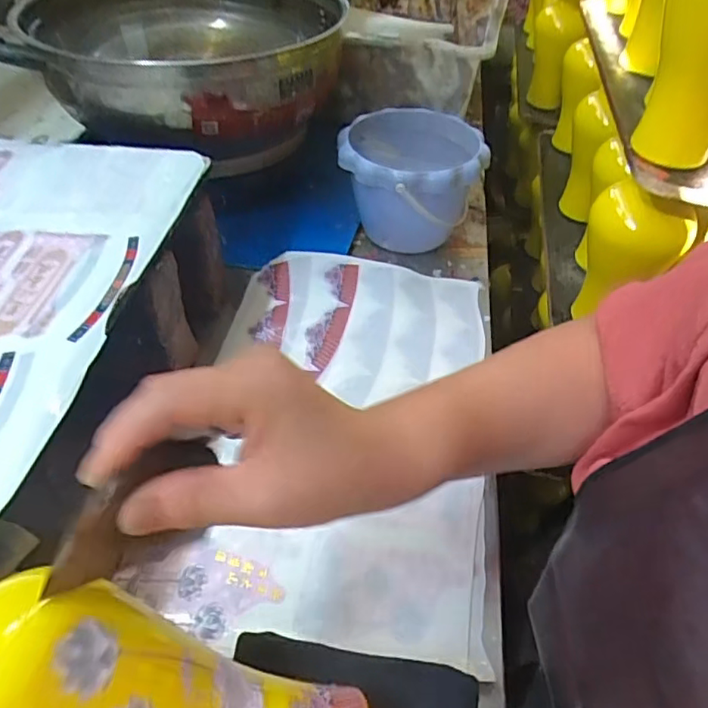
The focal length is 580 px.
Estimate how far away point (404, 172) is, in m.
0.611
